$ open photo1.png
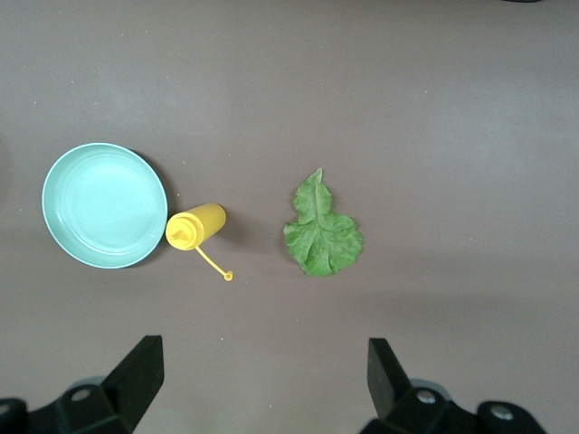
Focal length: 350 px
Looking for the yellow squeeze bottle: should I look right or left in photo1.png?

left

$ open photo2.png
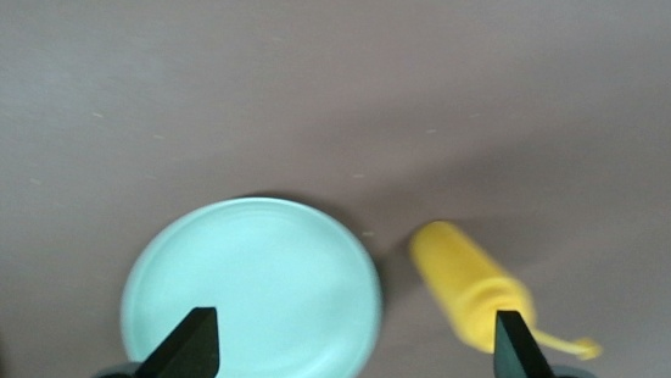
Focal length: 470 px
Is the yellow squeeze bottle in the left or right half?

right

